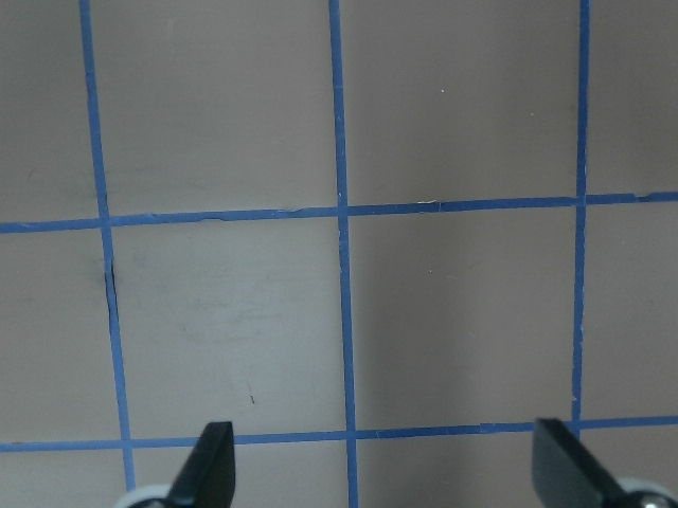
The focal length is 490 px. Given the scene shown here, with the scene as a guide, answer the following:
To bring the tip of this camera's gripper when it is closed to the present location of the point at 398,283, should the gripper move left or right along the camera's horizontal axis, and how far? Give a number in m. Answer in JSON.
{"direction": "right", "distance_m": 0.045}

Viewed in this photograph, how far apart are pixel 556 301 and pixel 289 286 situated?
27.6 cm

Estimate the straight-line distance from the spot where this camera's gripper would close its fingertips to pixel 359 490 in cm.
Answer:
41.9

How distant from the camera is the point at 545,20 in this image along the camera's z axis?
0.47 meters

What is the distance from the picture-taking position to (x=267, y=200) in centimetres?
49.4

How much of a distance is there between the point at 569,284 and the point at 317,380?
280 mm

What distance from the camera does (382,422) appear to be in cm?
52.1

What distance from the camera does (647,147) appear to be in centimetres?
48.8

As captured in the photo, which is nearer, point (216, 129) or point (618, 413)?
point (216, 129)

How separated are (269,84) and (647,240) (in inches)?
16.25

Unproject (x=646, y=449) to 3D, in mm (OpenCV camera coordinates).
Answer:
(327, 212, 525)

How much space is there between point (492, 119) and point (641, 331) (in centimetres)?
27.2

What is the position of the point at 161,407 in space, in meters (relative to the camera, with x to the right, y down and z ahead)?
(-0.193, 0.164, 0.519)

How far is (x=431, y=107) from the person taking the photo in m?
0.48

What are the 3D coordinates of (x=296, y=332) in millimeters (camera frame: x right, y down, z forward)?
(-49, 83, 509)

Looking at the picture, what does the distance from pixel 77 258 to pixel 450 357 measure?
15.64 inches

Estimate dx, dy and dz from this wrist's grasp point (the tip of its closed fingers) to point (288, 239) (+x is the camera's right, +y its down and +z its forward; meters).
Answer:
(-0.068, -0.072, 0.338)

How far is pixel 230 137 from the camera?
1.594 feet

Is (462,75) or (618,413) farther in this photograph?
(618,413)

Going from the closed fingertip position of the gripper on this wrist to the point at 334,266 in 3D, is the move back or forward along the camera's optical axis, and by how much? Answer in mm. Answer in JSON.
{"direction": "forward", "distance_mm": 341}

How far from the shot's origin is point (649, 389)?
51.8 centimetres

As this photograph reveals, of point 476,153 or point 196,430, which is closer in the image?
point 476,153

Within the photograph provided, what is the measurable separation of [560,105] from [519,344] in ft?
0.80

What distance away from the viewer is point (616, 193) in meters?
0.49

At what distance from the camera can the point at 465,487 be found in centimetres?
52.9
